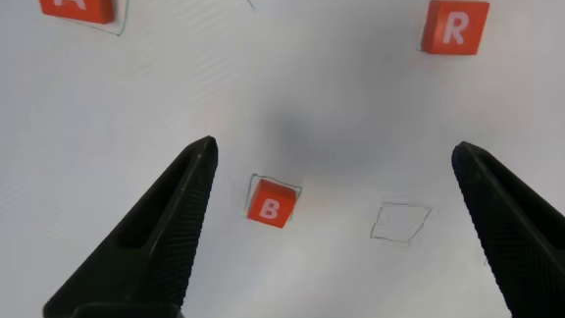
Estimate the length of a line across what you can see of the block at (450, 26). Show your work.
Actual span ≈ 3.3 cm
Opposite edges: (424, 26), (483, 28)
Apparent span = √((483 − 424)² + (28 − 26)²) = 59 px
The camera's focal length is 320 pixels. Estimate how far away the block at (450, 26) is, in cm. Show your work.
Distance = focal length × actual span ÷ apparent span = 320 × 3.3 ÷ 59 = 17.9 cm
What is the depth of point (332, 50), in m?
0.199
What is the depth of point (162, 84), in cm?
20.4
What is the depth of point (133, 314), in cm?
6.2
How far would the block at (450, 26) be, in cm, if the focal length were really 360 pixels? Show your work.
Distance = focal length × actual span ÷ apparent span = 360 × 3.3 ÷ 59 = 20.1 cm
